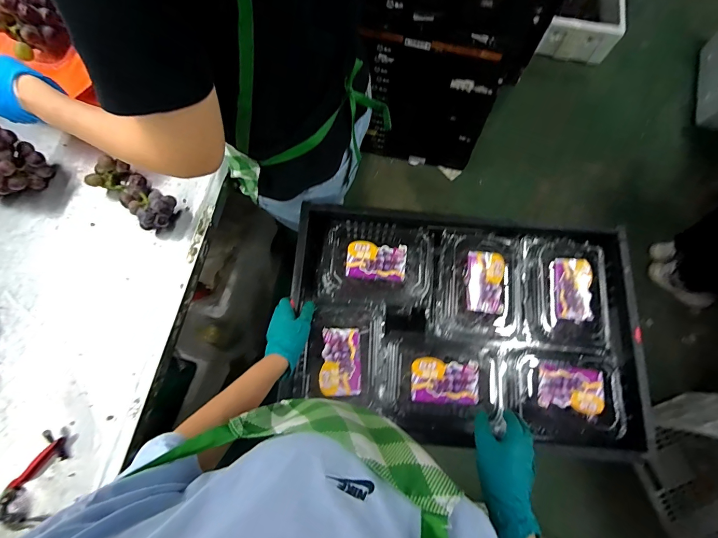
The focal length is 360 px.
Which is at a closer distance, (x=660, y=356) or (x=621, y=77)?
(x=660, y=356)

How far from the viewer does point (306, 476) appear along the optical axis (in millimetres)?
249

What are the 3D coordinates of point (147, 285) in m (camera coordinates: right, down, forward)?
(-0.383, 0.030, 0.647)

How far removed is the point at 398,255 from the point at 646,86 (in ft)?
7.31

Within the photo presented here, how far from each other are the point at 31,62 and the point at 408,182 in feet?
4.71

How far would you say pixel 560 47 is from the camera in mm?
2021

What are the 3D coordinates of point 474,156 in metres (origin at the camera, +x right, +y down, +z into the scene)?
(0.565, -0.550, 1.741)

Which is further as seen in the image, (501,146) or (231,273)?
(501,146)

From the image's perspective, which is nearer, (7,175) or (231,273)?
(7,175)

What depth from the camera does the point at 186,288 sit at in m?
0.63

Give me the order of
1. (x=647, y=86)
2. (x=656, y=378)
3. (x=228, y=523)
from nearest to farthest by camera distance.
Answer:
(x=228, y=523) → (x=656, y=378) → (x=647, y=86)

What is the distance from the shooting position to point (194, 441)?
32.6cm

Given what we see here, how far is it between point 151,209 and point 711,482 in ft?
7.73

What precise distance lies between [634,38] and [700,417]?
2.03 metres

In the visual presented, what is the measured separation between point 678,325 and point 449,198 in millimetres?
1213

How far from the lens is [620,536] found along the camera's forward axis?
56.24 inches

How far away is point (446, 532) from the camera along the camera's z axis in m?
0.23

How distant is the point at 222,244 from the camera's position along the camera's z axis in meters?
1.09

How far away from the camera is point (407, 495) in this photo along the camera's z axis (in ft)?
0.86

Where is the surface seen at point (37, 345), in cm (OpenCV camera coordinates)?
(-58.1, 13.9, 64.6)

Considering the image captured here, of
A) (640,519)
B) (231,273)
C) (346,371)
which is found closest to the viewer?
(346,371)

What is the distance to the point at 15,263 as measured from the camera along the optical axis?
2.238 feet

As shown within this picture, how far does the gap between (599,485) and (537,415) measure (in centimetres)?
122.8
